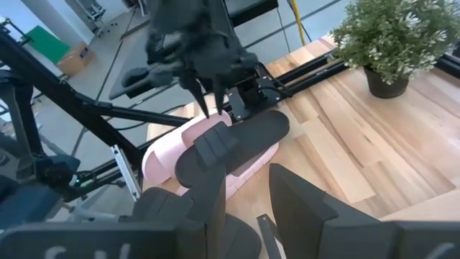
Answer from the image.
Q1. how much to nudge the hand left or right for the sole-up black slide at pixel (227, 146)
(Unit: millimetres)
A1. left: 12 millimetres

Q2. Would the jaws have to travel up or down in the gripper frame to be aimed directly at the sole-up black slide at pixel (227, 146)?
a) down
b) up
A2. a

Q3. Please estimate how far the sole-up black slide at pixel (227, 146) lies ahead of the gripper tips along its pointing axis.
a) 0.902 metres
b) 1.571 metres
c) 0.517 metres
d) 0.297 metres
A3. d

